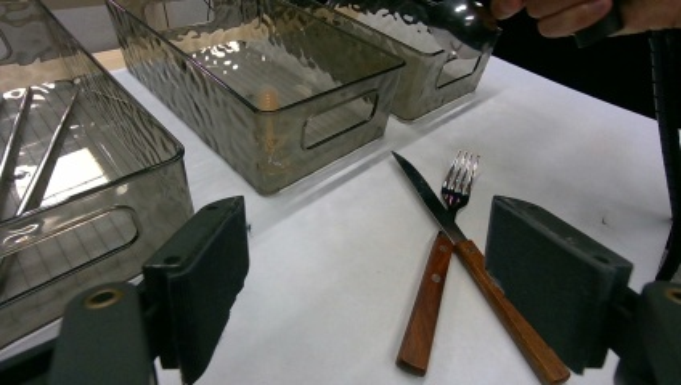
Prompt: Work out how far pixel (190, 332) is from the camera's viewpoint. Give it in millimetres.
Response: Pixel (190, 332) sits about 67 millimetres away.

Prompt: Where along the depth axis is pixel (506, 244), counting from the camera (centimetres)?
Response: About 8.9 centimetres.

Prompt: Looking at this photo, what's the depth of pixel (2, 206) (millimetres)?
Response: Maybe 231 millimetres.

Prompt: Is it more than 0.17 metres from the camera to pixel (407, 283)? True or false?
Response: True.

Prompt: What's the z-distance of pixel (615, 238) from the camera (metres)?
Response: Looks like 0.288 metres.

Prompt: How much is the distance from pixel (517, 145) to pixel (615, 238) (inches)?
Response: Estimated: 5.1 inches.

